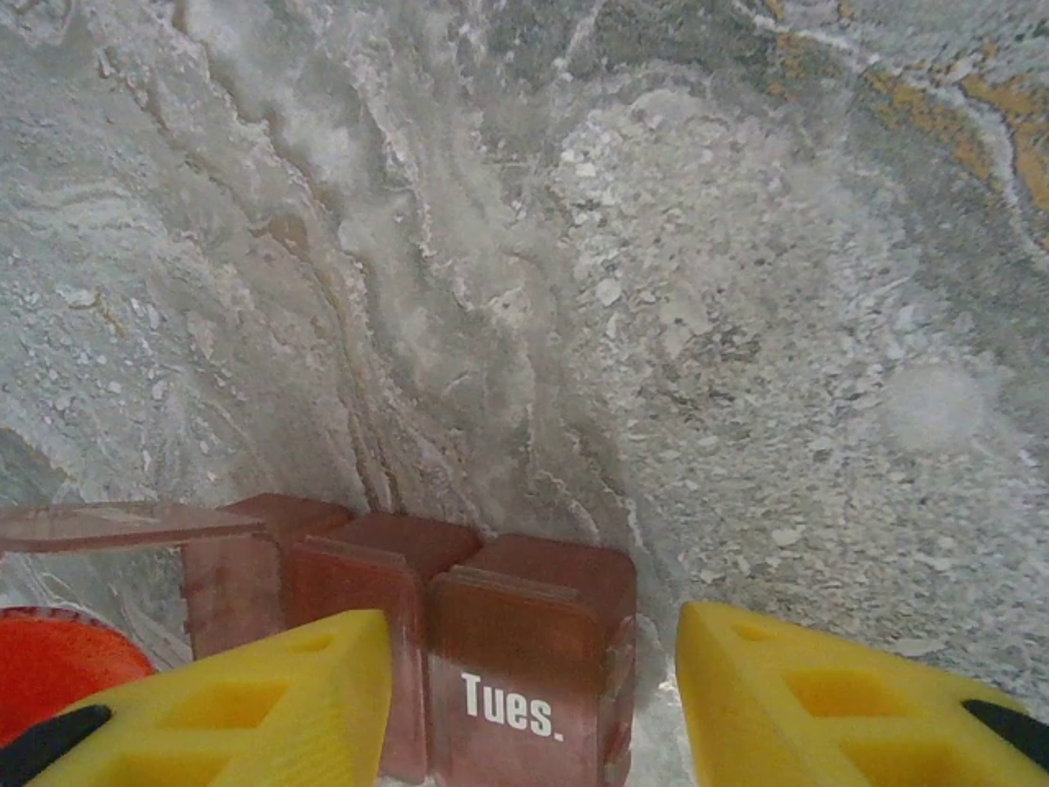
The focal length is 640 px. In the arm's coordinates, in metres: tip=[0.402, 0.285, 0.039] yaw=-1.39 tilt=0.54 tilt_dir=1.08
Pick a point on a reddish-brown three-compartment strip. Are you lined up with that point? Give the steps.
Reddish-brown three-compartment strip: pixel (408, 568)
Going straight down, the gripper lands at: (533, 636)
Offset right in the image ≈ -0.020 m
Offset up in the image ≈ 0.009 m
Image right, in the arm's axes = (cos(yaw), sin(yaw)) = (cos(-1.39), sin(-1.39)) = (0.180, -0.984)
Image up, in the arm's axes = (-sin(yaw), cos(yaw)) = (0.984, 0.180)
Move = offset right × image right + offset up × image up = -0.020 × (0.180, -0.984) + 0.009 × (0.984, 0.180) = (0.005, 0.021) m
Target = tip + move = (0.402, 0.285) + (0.005, 0.021) = (0.407, 0.306) m
Distance to move = √(0.005² + 0.021²) = 0.022 m
Lined up (within 0.02 m)? 0.022 ≥ 0.02, so no
